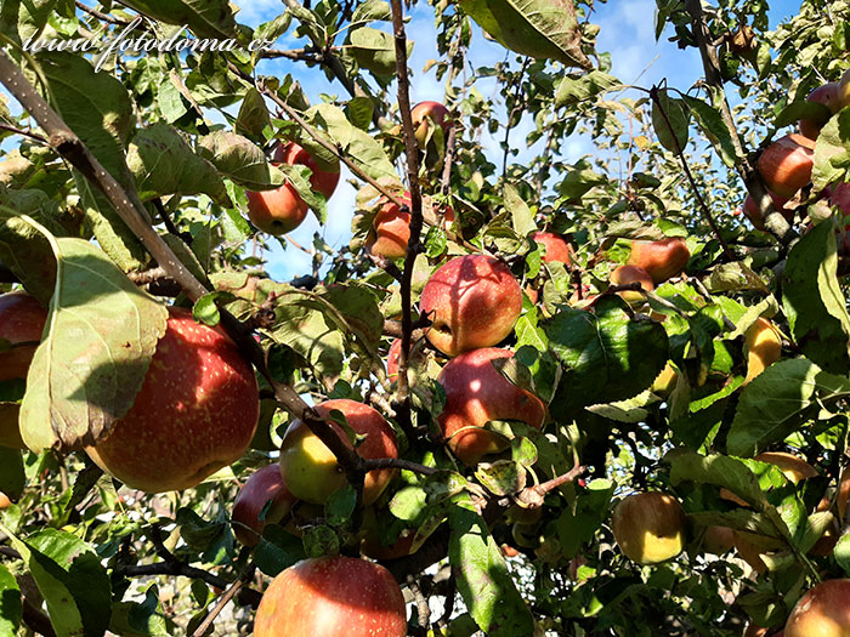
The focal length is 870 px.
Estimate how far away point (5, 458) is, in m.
0.456
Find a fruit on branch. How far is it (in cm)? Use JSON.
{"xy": [183, 413], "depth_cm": 38.6}
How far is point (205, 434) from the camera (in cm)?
39.7
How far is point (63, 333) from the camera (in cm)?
32.1
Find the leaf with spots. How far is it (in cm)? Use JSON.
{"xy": [89, 348], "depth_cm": 31.8}
